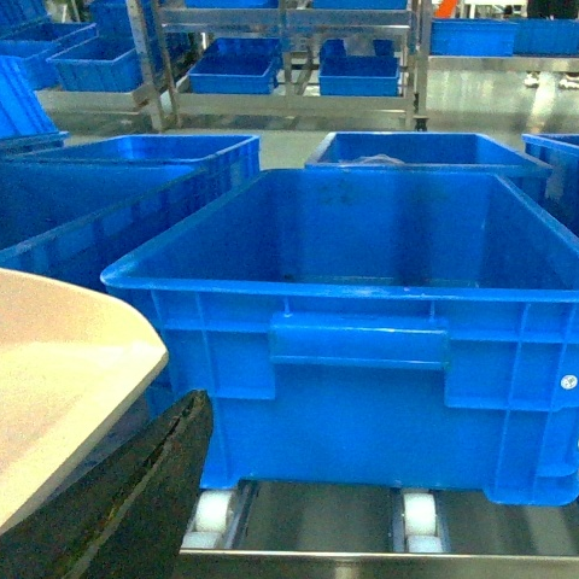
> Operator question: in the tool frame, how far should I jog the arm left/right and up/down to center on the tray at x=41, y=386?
left: 18.3 cm / down: 9.8 cm
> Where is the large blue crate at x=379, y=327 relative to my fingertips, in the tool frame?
left: 0.3 cm / down: 7.8 cm / forward: 14.9 cm
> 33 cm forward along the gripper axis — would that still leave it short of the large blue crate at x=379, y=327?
no
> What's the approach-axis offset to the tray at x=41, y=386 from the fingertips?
11.9 cm
